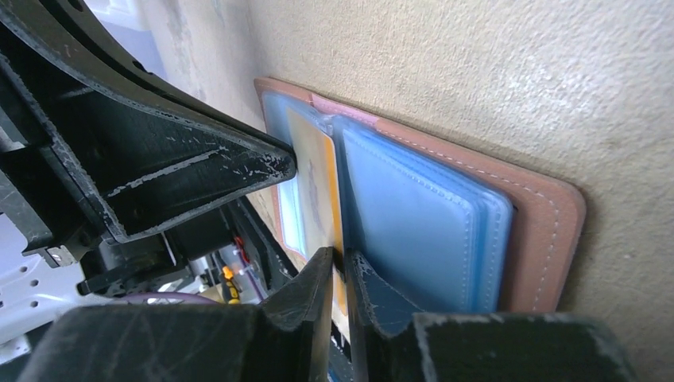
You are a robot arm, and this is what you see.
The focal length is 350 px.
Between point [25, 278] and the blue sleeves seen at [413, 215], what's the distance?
37.7 cm
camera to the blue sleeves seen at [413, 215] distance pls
9.5 cm
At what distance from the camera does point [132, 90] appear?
13.3 cm
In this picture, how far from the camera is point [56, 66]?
12.4 cm
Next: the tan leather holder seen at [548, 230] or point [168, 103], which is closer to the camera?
the tan leather holder seen at [548, 230]
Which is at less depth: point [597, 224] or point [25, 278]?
point [597, 224]
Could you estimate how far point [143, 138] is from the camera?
14.1 cm
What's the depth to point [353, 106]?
11.7 cm
